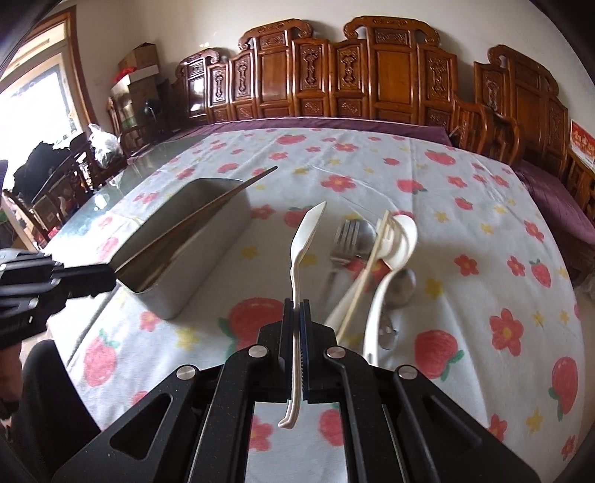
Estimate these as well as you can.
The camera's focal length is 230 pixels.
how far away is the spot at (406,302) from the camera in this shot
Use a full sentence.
Seen from the camera, the spot at (406,302) lies at a depth of 20.5 cm.

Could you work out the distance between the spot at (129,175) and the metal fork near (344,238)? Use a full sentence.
The distance separating the spot at (129,175) and the metal fork near (344,238) is roughly 81.3 cm.

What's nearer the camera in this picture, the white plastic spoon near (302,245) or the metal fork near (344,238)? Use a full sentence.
In this photo, of the white plastic spoon near (302,245) and the metal fork near (344,238), the one closer to the camera is the white plastic spoon.

